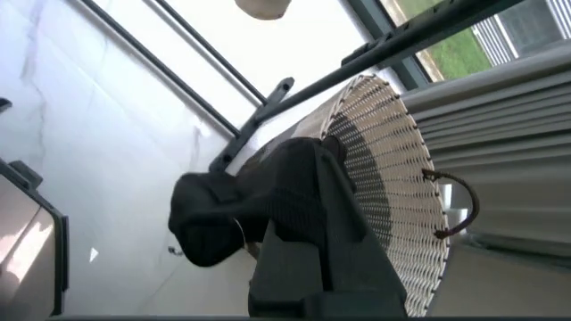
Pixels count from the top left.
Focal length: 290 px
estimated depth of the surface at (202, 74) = 76.7cm
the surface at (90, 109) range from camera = 63.3cm
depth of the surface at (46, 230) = 42.6cm
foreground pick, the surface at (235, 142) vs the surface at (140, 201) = the surface at (140, 201)
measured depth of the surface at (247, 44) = 82.4cm
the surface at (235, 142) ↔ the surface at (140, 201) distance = 27.6cm
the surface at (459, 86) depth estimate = 91.4cm
